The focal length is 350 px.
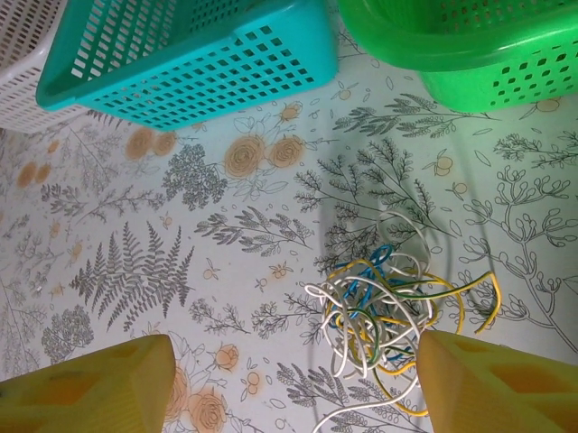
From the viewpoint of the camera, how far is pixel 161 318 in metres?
0.285

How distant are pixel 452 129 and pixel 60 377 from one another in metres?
0.238

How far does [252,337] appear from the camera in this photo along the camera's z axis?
0.800 feet

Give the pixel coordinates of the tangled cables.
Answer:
(379, 311)

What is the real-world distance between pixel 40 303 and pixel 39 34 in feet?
1.420

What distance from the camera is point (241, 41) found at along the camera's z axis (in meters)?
0.222

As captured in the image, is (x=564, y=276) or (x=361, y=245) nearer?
(x=564, y=276)

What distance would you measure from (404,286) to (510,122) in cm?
12.2

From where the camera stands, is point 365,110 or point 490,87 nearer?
point 490,87

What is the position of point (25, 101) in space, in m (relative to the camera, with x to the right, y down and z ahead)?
(-0.294, -0.127, 0.385)

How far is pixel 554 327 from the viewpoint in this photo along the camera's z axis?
0.567ft

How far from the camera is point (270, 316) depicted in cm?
24.3

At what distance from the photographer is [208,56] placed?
232 mm

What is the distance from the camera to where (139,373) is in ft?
0.241

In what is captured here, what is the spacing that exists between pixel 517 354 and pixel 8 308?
18.99 inches

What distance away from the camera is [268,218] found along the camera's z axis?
271 millimetres

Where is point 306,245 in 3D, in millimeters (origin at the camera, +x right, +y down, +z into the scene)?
(11, 21, 249)
